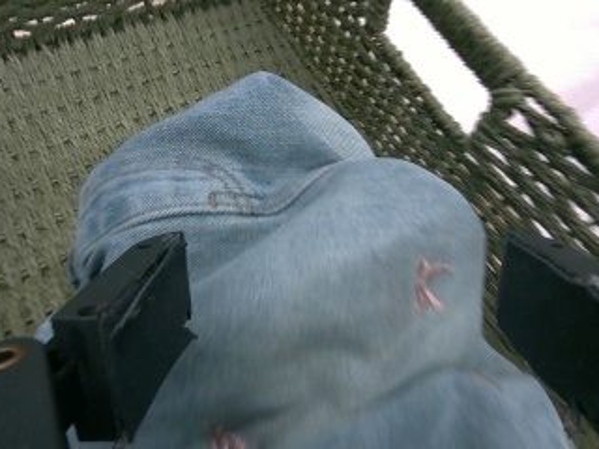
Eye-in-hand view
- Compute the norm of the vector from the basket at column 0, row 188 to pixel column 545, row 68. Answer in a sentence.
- The segment joining the basket at column 0, row 188 and pixel column 545, row 68 has a length of 0.400 m.
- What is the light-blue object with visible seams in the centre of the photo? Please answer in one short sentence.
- It is a bunched-up denim garment.
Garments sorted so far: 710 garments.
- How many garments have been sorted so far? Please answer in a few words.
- 710 garments
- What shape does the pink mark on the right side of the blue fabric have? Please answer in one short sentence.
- It is shaped roughly like the letter K.
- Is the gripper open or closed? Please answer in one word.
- Open
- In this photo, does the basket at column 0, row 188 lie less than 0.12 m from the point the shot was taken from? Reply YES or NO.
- NO
